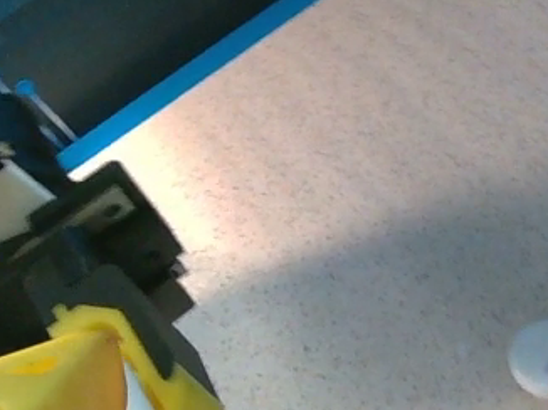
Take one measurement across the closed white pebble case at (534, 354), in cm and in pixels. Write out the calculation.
Physical span ≈ 4.6 cm
Edge pixels: (524, 391), (544, 319)
Span in pixels = √((544 - 524)² + (391 - 319)²) = 75 px
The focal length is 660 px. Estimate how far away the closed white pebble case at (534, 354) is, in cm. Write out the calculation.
Distance = focal length × physical span / span in pixels = 660 × 4.6 / 75 = 40.5 cm
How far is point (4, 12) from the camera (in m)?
0.70
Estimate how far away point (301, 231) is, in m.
0.57
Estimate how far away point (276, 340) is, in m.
0.51
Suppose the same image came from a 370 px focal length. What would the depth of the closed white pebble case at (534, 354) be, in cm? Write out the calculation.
Distance = focal length × physical span / span in pixels = 370 × 4.6 / 75 = 22.7 cm
